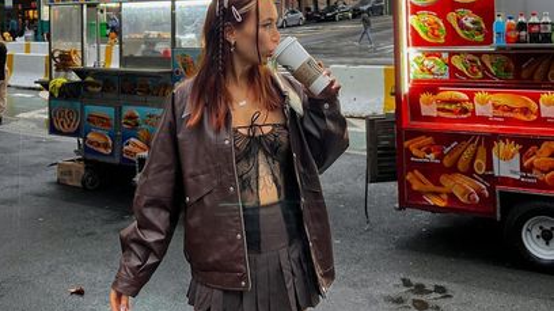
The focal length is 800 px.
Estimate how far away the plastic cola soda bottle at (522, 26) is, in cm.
680.1
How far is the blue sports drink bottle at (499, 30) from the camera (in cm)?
693.4
